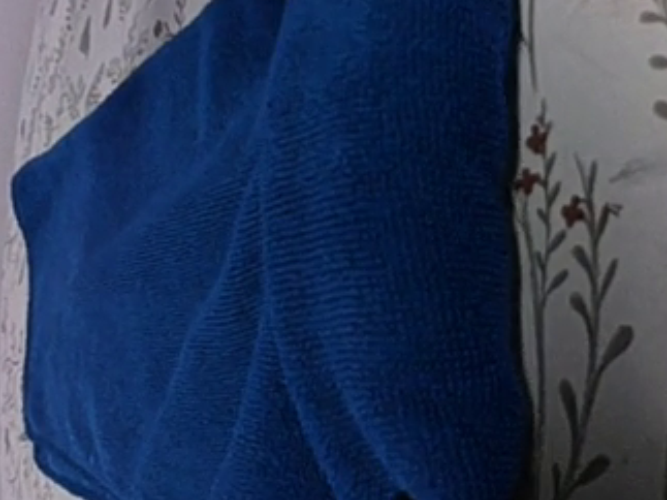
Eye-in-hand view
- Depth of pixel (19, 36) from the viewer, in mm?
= 539
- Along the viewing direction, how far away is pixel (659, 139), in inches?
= 3.2
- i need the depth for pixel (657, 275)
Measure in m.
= 0.082
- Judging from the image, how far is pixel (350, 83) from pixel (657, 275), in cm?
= 5.0
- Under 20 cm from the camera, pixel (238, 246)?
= Yep.
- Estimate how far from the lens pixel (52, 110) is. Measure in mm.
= 393
